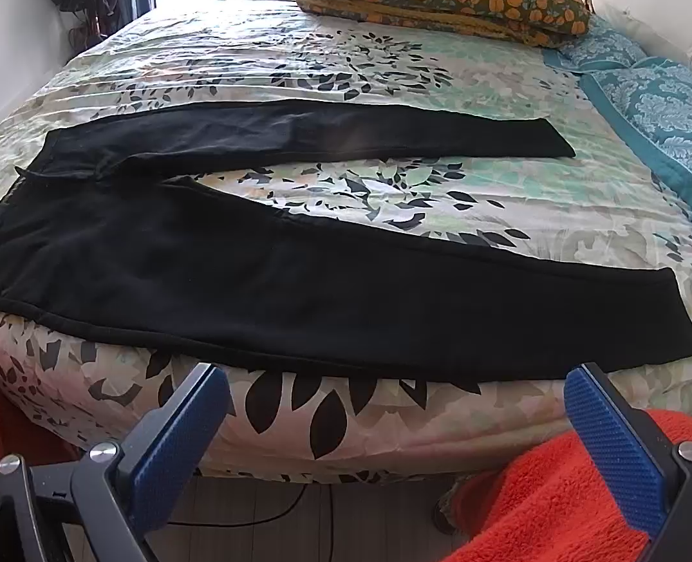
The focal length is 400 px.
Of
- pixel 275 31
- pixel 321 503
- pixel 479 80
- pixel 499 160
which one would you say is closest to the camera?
pixel 499 160

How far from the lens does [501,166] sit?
54.3 cm

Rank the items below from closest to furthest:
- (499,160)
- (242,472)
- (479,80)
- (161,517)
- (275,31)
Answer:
1. (161,517)
2. (242,472)
3. (499,160)
4. (479,80)
5. (275,31)

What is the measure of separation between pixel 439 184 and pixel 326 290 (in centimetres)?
23.8

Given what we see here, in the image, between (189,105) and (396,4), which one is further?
(396,4)

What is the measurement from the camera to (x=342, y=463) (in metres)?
0.31

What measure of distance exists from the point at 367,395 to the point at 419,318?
8.4 cm

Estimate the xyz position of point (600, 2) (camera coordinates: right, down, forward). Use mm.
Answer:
(1025, -1148, 1080)

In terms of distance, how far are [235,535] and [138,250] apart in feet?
1.74

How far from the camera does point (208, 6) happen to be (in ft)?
3.66

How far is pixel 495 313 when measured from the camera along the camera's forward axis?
0.35 meters

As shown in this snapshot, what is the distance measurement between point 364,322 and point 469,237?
0.573 feet

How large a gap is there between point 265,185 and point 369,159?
152 millimetres

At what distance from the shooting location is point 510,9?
899 mm

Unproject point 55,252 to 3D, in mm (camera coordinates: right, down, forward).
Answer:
(-327, -24, 354)

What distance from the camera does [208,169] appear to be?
1.575ft

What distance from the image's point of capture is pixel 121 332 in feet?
1.01

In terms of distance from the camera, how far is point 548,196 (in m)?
0.50

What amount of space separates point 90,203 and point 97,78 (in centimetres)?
54.7

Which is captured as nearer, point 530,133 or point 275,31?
point 530,133

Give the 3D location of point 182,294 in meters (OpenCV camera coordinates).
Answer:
(-0.151, 0.014, 0.343)

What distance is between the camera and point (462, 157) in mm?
550

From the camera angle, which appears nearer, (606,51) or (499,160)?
(499,160)
